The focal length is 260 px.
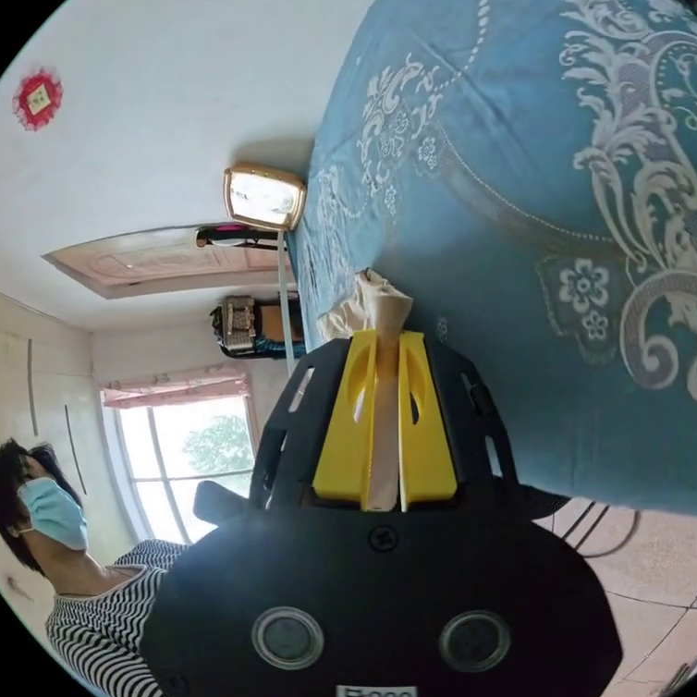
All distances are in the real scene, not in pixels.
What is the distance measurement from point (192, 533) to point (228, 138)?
19.497ft

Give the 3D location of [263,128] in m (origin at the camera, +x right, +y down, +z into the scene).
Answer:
(-0.456, -1.054, 0.970)

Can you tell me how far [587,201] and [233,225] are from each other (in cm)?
215.5

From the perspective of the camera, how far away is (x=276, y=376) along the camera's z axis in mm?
4331

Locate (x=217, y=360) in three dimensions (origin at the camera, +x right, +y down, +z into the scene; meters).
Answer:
(-2.183, 0.218, 4.099)

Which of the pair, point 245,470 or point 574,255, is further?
point 245,470

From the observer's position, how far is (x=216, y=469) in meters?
4.138

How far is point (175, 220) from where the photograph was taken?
157.8 centimetres

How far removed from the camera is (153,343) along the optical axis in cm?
379.0

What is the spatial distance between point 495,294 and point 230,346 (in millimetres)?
3470

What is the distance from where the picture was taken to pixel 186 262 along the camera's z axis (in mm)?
2399

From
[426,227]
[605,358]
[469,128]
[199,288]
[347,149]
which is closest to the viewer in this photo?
[605,358]

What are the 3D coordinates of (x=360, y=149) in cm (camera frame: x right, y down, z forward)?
(1.5, -57.4, 62.4)

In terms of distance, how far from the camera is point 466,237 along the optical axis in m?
0.317

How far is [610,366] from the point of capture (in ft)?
0.505

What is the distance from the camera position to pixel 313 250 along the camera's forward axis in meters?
1.252

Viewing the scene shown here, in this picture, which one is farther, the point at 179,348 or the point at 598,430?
the point at 179,348

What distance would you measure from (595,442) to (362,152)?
0.813 meters

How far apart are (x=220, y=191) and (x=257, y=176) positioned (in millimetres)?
376

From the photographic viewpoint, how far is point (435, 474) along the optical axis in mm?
62

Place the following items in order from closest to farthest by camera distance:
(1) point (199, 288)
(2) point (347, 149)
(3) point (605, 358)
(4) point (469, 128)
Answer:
(3) point (605, 358) → (4) point (469, 128) → (2) point (347, 149) → (1) point (199, 288)

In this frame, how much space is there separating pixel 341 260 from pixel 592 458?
85.5 centimetres

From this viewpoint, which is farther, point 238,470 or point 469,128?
point 238,470
